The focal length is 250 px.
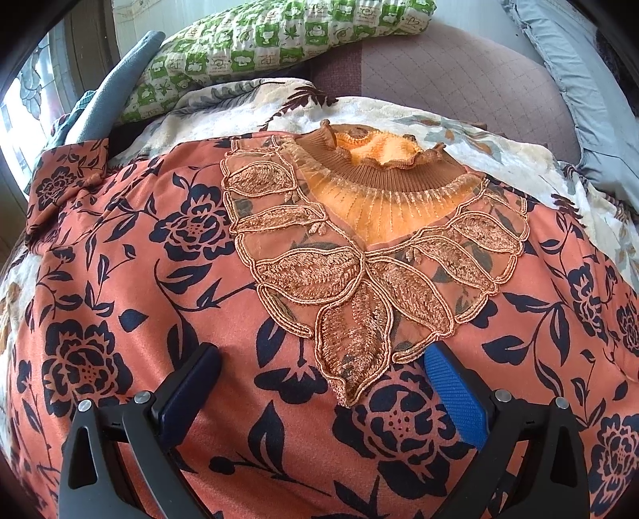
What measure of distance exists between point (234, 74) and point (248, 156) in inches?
9.21

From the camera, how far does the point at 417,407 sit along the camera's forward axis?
9.1 cm

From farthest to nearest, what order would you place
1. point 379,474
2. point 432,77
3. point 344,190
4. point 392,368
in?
1. point 432,77
2. point 344,190
3. point 392,368
4. point 379,474

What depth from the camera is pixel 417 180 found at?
0.541 feet

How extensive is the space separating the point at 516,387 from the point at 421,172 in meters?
0.160

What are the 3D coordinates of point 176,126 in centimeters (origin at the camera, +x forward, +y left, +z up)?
(30.4, 24.3, 24.2)

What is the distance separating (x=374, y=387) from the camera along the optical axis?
0.325ft

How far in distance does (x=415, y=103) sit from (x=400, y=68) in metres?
0.065

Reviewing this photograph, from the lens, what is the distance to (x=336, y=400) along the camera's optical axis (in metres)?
0.097

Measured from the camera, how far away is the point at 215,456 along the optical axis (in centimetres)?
7.7

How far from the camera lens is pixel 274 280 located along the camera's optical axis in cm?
12.8

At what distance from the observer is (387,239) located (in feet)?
0.473

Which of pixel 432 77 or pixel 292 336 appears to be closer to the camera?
pixel 292 336

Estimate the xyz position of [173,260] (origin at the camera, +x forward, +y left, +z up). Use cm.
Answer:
(13.5, 9.4, 0.7)

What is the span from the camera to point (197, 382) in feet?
0.266

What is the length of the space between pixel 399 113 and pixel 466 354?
1.067ft

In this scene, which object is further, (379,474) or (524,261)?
(524,261)

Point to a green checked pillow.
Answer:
(259, 40)
